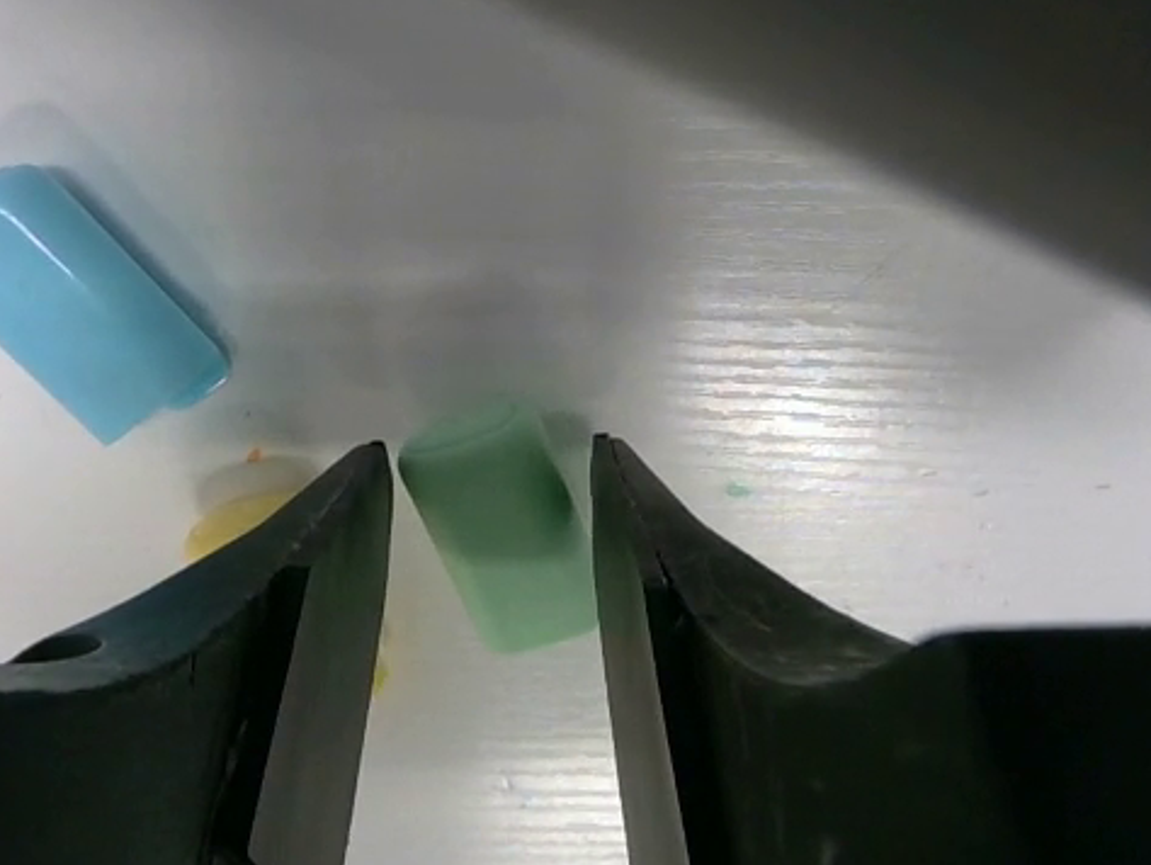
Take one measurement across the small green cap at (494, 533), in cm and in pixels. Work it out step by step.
Physical size ≈ 2.2 cm
Edge pixels: (443, 554), (571, 503)
Apparent size = sqrt((571 - 443)^2 + (554 - 503)^2) = 138 px
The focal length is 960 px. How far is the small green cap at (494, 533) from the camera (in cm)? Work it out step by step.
Depth = focal length * physical size / apparent size = 960 * 2.2 / 138 = 15.3 cm
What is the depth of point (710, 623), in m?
0.075
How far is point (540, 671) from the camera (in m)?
0.181
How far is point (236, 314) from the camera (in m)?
0.154
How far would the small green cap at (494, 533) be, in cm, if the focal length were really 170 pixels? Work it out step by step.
Depth = focal length * physical size / apparent size = 170 * 2.2 / 138 = 2.7 cm
